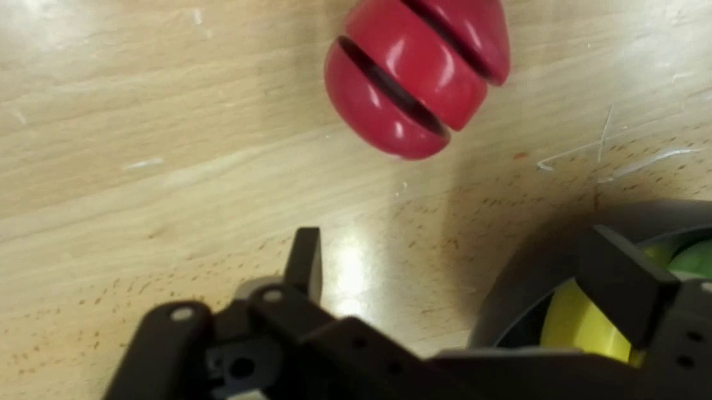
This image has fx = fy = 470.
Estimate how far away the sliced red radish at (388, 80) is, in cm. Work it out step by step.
Physical size ≈ 5.7 cm
Edge pixels: (324, 80), (506, 80)
Apparent size = 506 - 324 = 182 px
Distance from the camera = focal length * physical size / apparent size = 470 * 5.7 / 182 = 14.7 cm
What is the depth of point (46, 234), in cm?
21.0
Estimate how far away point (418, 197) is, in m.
0.21
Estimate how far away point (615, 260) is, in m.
0.14
